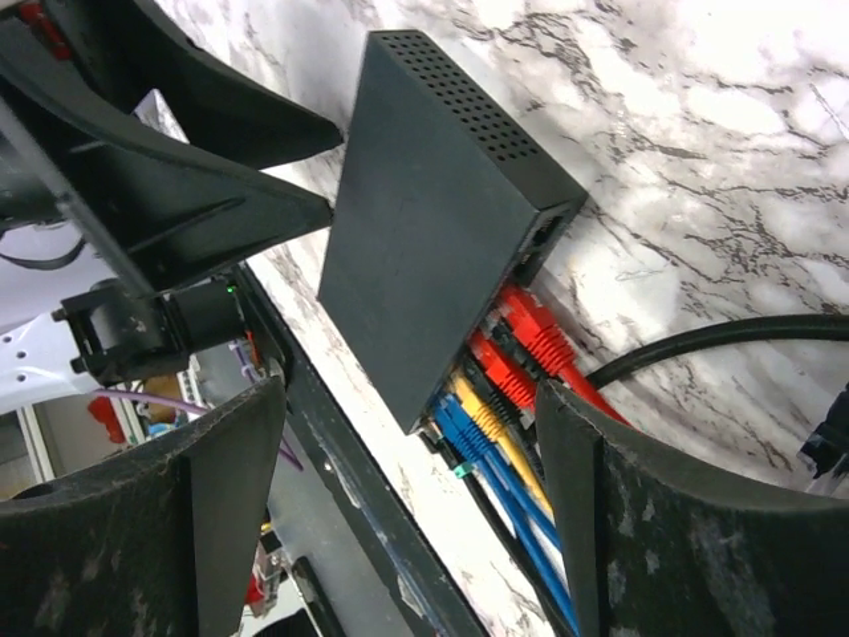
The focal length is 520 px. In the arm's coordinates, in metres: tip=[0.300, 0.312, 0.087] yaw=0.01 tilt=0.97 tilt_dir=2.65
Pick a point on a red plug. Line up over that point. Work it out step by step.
Red plug: at (511, 378)
Spot straight below the gripper: (543, 331)
Gap right in the image ≈ -0.015 m
Gap up in the image ≈ -0.027 m
Image right, in the arm's axes = (cos(yaw), sin(yaw)) = (cos(0.01), sin(0.01)) = (1.000, 0.010)
Image up, in the arm's axes = (-sin(yaw), cos(yaw)) = (-0.010, 1.000)
Move = gap right × image right + gap up × image up = -0.015 × (1.000, 0.010) + (-0.027) × (-0.010, 1.000) = (-0.015, -0.027) m
Goal = tip + move = (0.300, 0.312) + (-0.015, -0.027) = (0.285, 0.285) m
Length of the move = √((-0.015)² + (-0.027)²) = 0.031 m
Already lined up (within 0.02 m)? 0.031 ≥ 0.02, so no
